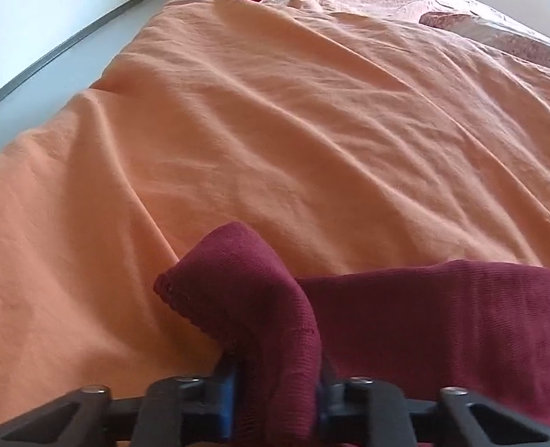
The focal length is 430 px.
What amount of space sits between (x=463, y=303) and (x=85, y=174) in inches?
8.70

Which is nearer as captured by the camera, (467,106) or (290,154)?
(290,154)

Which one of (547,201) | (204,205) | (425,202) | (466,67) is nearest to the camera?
(204,205)

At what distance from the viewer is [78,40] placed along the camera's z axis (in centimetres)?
154.6

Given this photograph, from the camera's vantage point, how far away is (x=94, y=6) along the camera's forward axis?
60.69 inches

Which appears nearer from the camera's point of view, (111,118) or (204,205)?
(204,205)

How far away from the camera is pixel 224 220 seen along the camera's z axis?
229 mm

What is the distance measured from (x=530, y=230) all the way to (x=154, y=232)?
27.8 centimetres

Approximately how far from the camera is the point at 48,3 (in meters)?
1.268

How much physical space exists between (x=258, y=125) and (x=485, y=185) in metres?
0.175

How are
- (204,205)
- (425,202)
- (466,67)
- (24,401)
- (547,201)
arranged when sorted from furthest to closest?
(466,67), (547,201), (425,202), (204,205), (24,401)

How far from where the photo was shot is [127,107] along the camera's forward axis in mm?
309

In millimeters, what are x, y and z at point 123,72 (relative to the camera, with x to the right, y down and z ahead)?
(-130, -133, 348)

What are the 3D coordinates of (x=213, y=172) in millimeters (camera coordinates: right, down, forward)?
(-35, -30, 251)

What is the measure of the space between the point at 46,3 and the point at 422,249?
62.35 inches

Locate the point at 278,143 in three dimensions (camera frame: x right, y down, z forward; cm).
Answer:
(0.2, -4.9, 26.6)

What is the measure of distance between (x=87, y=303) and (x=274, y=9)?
1.201 ft

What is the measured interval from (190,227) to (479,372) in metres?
0.173

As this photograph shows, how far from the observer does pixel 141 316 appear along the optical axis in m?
0.171

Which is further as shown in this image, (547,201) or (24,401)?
(547,201)

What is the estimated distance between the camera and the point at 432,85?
36.9 centimetres

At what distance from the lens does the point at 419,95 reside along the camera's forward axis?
34.8cm

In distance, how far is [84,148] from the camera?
0.249 meters
